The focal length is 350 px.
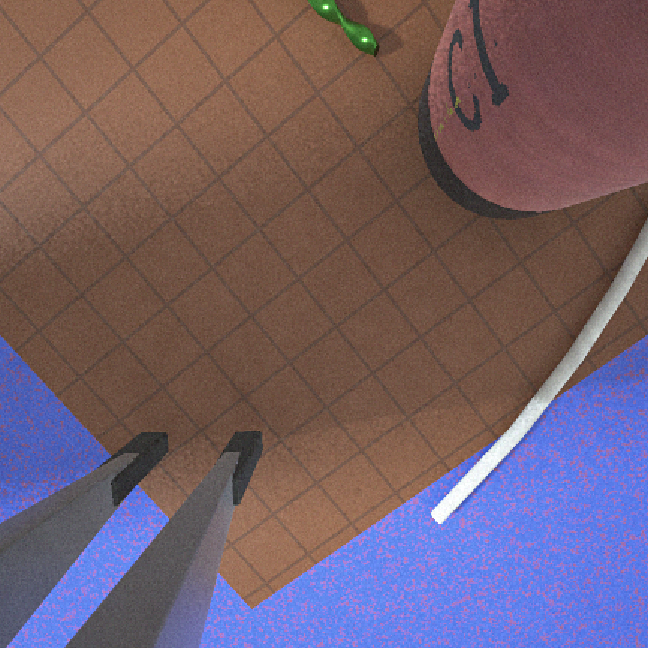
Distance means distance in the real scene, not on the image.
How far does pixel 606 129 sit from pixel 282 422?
107mm

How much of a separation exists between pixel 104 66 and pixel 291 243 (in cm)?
7.3

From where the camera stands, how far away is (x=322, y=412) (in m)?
0.116

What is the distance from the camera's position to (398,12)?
0.098m

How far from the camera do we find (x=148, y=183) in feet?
0.362

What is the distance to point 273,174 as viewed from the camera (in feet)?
0.351

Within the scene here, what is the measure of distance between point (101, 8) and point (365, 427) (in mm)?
146

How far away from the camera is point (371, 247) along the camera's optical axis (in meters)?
0.107

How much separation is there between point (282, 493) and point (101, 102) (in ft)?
0.438

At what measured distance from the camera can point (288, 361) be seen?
114mm

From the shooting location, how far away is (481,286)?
106 mm

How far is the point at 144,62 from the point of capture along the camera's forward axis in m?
0.106

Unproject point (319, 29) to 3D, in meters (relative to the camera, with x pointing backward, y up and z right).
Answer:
(-0.100, 0.083, -0.001)

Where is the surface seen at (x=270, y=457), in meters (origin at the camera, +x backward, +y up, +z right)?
(-0.119, -0.045, -0.017)

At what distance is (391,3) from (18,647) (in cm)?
25.1

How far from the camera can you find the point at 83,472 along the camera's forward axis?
0.412 ft

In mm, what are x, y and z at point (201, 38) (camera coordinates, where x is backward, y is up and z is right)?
(-103, 81, -34)
